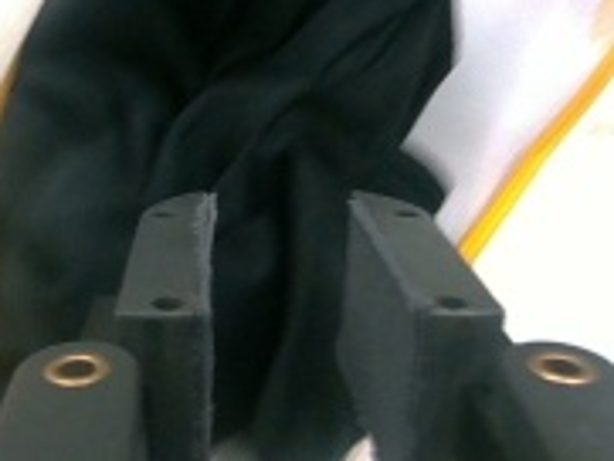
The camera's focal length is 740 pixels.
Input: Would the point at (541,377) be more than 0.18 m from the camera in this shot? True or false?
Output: False.
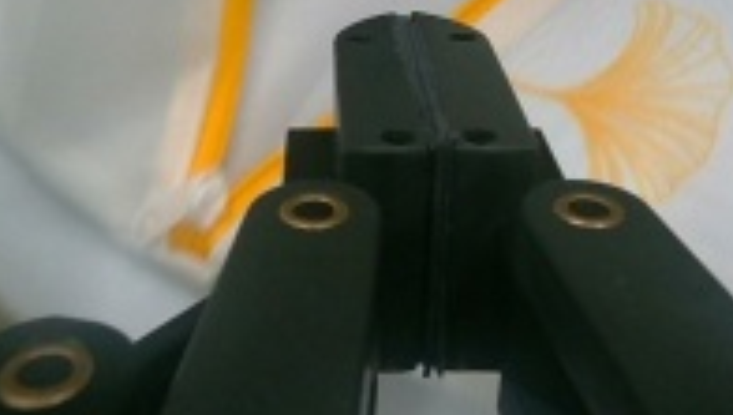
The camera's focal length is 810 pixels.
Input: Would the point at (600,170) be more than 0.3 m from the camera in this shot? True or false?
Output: False.
